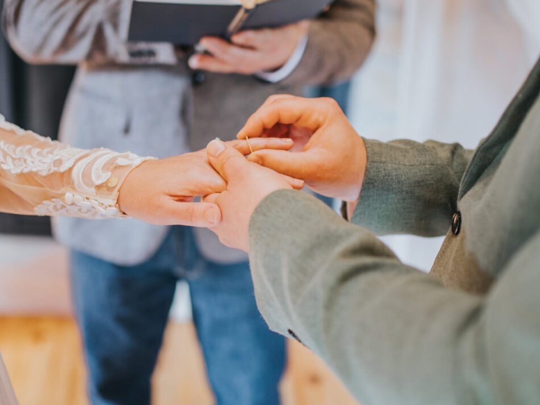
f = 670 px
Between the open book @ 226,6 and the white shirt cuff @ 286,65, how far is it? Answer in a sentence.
The real-world distance between the white shirt cuff @ 286,65 and the open book @ 226,6 is approximately 0.182 m.
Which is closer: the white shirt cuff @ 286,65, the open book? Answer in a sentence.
Looking at the white shirt cuff @ 286,65 and the open book, the camera sits closer to the open book.
